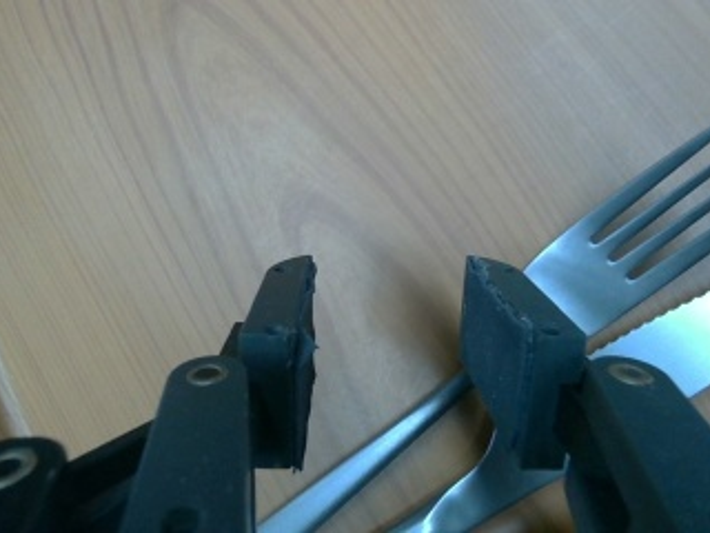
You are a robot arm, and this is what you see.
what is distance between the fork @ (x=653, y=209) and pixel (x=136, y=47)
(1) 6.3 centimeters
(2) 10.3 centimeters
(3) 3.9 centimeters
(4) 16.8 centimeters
4
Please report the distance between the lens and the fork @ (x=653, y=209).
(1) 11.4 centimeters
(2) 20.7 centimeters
1
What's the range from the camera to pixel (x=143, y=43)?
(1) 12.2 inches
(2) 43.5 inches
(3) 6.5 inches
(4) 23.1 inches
3
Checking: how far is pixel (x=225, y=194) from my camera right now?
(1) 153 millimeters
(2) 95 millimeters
1
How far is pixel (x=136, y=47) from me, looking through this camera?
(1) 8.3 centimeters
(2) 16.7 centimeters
2
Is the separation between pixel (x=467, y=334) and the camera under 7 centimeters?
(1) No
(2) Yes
1
